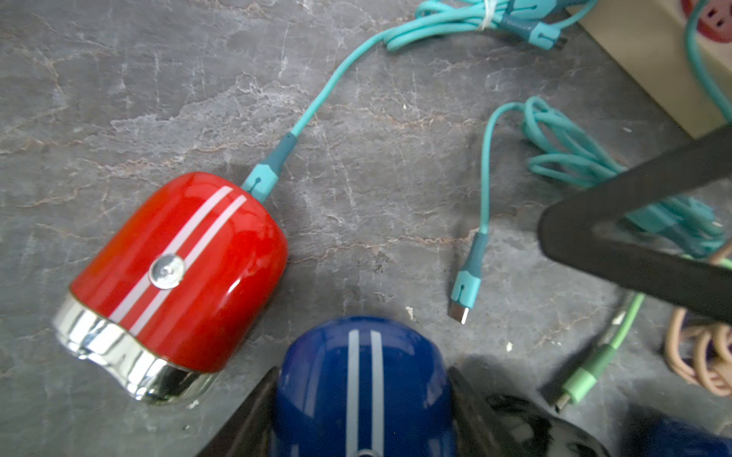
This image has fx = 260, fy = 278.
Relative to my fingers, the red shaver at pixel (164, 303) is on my left.
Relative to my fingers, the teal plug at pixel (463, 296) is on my right.
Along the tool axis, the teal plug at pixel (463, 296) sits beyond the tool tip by three centimetres.
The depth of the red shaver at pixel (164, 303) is eight centimetres.
